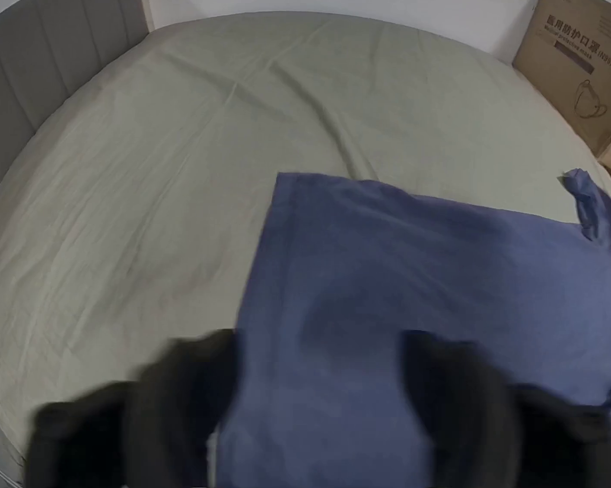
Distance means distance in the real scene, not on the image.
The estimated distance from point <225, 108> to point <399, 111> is 0.224 metres.
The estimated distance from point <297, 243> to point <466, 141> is 0.264 metres.
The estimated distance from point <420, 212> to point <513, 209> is 0.133 metres.
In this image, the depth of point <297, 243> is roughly 0.182 metres.
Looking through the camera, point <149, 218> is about 0.193 metres away.
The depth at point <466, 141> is 0.256 metres.
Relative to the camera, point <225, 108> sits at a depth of 0.266 metres.
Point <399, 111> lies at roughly 0.274 metres from the camera.
